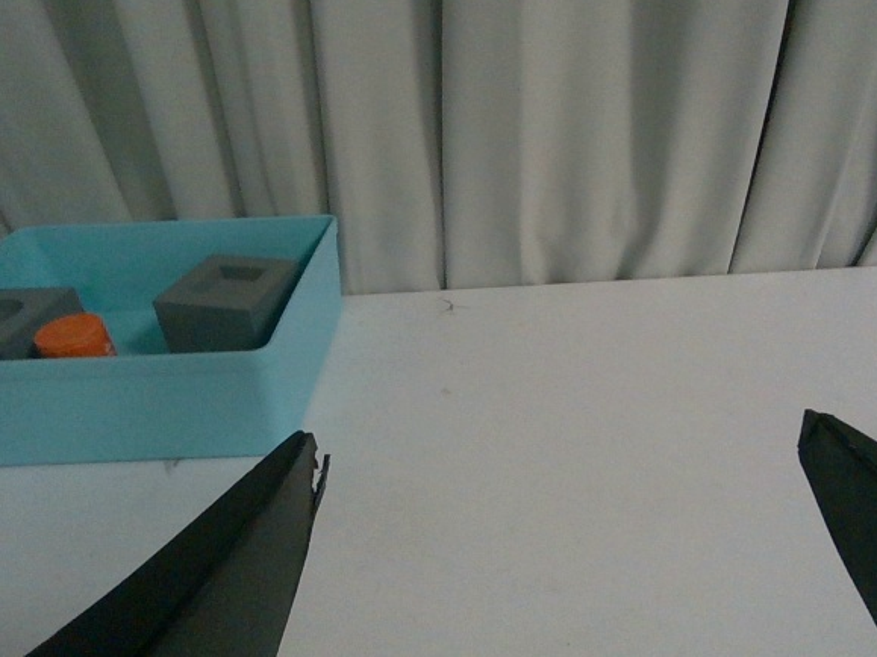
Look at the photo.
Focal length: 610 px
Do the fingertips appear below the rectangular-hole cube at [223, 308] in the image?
Yes.

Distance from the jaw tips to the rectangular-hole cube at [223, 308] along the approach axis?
About 345 millimetres along the axis.

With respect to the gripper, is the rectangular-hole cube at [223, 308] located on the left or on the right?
Going by the photo, left.

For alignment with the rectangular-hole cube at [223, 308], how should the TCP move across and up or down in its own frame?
Move 223 millimetres to the left and 181 millimetres down.

